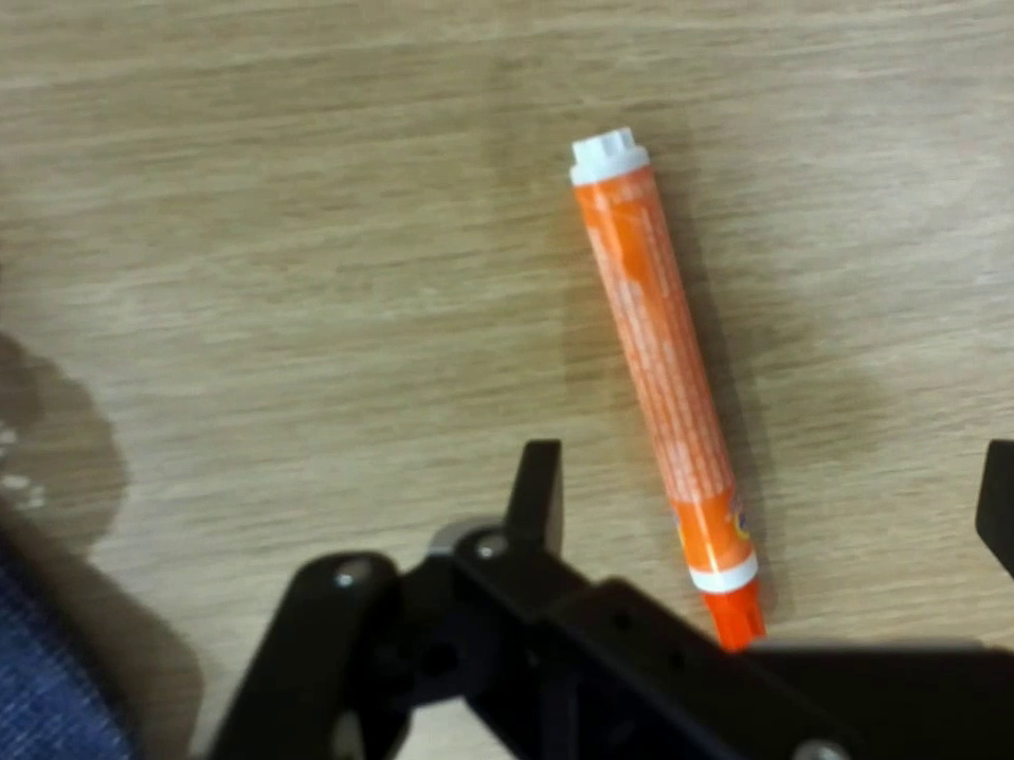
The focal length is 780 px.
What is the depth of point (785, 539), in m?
0.196
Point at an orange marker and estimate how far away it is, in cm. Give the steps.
Location: (659, 347)
Edges: (638, 400), (707, 380)
Span in the image = sqrt((707 - 638)^2 + (400 - 380)^2) = 72 px
Real span: about 1.5 cm
Distance from the camera = focal length * real span / span in the image = 780 * 1.5 / 72 = 16.2 cm
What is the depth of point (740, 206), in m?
0.168
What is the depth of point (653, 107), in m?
0.160
